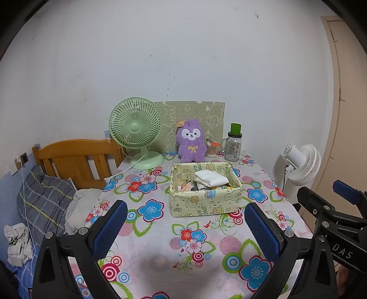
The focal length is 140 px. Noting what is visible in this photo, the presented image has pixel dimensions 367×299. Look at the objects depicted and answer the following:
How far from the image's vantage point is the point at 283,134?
2.581 feet

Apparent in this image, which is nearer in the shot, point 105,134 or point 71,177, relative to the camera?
point 105,134

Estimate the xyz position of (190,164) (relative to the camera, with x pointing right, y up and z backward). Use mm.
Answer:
(17, -12, -478)

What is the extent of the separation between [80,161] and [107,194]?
1.698 ft

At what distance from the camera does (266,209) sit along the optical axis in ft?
1.288

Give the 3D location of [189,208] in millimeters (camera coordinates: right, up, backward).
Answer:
(12, -126, -366)

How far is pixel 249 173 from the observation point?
59.5 centimetres

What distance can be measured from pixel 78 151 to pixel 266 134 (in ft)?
3.987

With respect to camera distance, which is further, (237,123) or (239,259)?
(237,123)

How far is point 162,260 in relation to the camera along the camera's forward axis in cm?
26.8

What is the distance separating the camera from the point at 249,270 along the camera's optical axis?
22.6 cm

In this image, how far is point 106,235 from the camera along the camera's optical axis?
0.243 feet

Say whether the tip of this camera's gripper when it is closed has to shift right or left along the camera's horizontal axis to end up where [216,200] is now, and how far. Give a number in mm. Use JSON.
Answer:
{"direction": "right", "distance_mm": 85}

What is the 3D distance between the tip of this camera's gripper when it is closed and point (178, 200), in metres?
0.229

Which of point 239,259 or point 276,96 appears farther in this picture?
point 276,96

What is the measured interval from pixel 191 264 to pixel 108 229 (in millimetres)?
270

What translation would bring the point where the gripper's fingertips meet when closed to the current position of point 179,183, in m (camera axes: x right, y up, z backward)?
(-0.019, -0.046, -0.374)

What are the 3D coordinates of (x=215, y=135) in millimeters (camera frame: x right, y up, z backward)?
(173, 143, -779)

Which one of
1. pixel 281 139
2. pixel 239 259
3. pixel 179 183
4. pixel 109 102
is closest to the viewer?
pixel 239 259

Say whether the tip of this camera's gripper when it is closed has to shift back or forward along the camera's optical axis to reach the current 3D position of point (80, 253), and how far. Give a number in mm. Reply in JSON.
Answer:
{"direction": "back", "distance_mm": 84}

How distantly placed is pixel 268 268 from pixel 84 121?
105.6 cm

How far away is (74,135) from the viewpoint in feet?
2.317

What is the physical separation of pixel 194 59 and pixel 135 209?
0.719m

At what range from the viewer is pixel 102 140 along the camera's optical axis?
2.353 ft

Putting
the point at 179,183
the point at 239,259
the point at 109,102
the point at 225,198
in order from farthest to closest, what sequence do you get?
the point at 109,102
the point at 179,183
the point at 225,198
the point at 239,259

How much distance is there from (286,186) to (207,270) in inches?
46.05

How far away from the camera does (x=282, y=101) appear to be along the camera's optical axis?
686 millimetres
